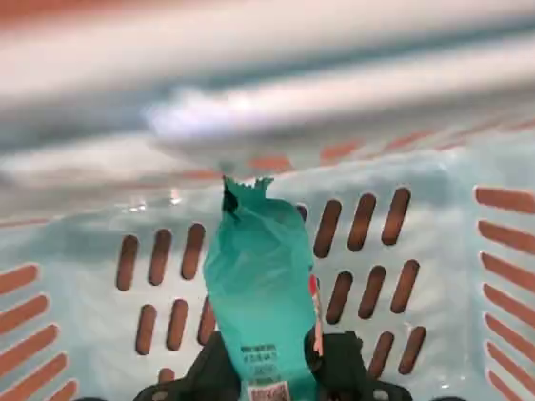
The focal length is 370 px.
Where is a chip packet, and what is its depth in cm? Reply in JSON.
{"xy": [262, 305], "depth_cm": 10.4}
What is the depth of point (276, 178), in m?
0.226
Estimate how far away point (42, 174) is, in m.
0.063
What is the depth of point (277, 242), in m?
0.103
